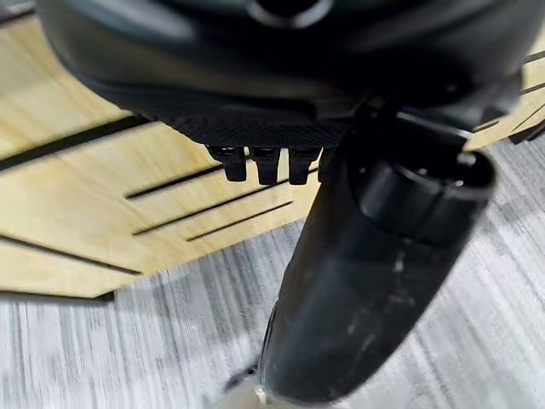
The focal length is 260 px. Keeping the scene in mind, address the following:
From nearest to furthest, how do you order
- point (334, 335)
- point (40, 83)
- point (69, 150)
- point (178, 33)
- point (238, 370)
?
point (178, 33) → point (334, 335) → point (40, 83) → point (69, 150) → point (238, 370)

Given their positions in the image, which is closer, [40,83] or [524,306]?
[40,83]

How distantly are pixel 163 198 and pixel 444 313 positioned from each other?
26.72 inches

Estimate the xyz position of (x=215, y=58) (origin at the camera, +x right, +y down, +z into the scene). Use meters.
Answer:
(-0.012, -0.027, 0.045)

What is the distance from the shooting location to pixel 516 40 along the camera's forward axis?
0.042m

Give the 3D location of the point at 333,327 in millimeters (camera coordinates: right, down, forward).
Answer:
(12, 28, 64)

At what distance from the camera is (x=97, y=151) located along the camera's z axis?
0.660ft

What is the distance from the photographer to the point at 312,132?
7.5 cm

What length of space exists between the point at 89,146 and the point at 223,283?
521mm

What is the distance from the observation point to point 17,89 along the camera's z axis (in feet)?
0.449

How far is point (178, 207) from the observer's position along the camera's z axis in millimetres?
344

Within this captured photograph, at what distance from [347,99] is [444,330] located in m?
0.740

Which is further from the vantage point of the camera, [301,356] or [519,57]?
[301,356]

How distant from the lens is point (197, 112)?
0.062 metres

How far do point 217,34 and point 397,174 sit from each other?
37 millimetres

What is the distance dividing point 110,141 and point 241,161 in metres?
0.130

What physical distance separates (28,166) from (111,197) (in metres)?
0.080

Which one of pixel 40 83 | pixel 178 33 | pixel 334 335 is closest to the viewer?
pixel 178 33

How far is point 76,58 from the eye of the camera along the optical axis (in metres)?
0.050

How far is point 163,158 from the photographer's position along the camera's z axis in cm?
24.0

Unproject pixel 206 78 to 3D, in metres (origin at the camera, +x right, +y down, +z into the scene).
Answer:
(-0.016, -0.027, 0.050)

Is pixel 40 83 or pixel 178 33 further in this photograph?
pixel 40 83

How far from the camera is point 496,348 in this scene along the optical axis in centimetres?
60.8
